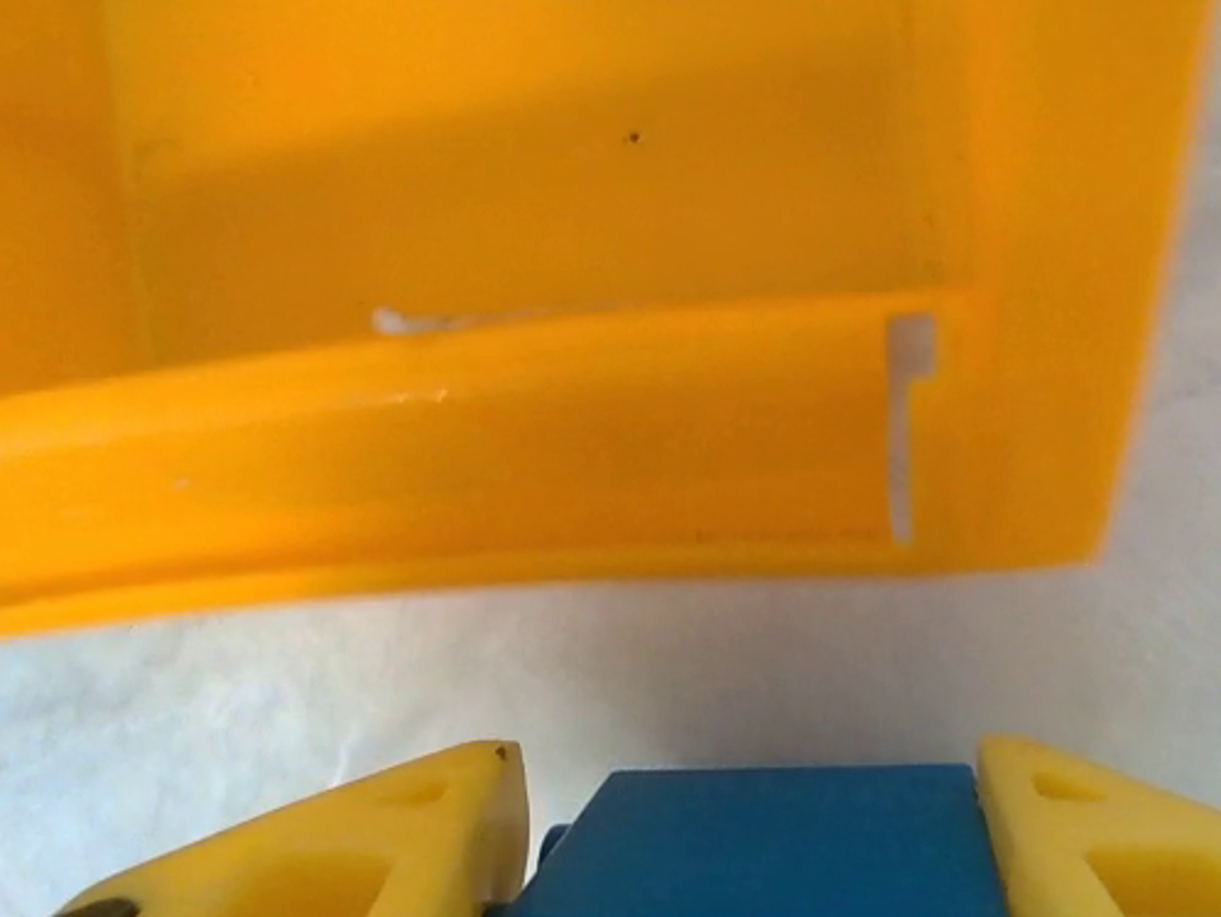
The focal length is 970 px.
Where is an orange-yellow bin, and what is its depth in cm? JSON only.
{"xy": [690, 123], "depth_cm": 10.9}
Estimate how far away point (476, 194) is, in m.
0.113
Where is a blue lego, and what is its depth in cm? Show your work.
Location: (775, 893)
Opposite edges: (525, 891), (1001, 891)
Span in the image = 1001 − 525 = 476 px
Actual span ≈ 3.7 cm
Depth = focal length × actual span ÷ span in the image = 970 × 3.7 ÷ 476 = 7.5 cm
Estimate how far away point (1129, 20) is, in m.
0.101
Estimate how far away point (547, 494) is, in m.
0.078
